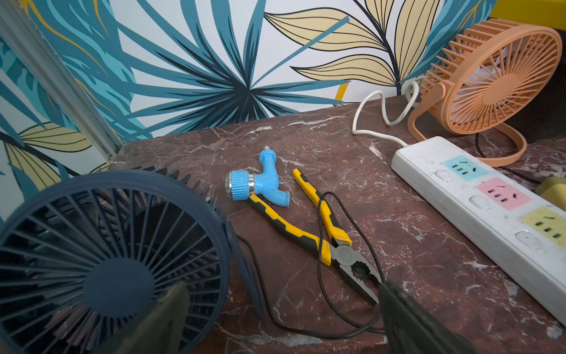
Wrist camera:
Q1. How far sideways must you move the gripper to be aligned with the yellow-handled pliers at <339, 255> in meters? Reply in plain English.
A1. For the yellow-handled pliers at <339, 255>: 0.057 metres right.

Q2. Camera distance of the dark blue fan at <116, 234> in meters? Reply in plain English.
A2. 0.120 metres from the camera.

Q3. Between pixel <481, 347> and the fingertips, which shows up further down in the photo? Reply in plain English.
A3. In the photo, pixel <481, 347> appears further down.

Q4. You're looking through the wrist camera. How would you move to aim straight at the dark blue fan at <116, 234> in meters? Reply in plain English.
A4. The move is 0.100 metres left and 0.005 metres up.

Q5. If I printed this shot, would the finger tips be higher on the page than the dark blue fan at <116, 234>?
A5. No.

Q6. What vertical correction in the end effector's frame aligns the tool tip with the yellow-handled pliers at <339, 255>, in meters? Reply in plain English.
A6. For the arm to point straight at the yellow-handled pliers at <339, 255>, its up/down shift in the gripper frame is 0.067 metres down.

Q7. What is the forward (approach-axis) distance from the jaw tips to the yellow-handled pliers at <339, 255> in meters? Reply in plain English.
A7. 0.081 metres from the fingertips.

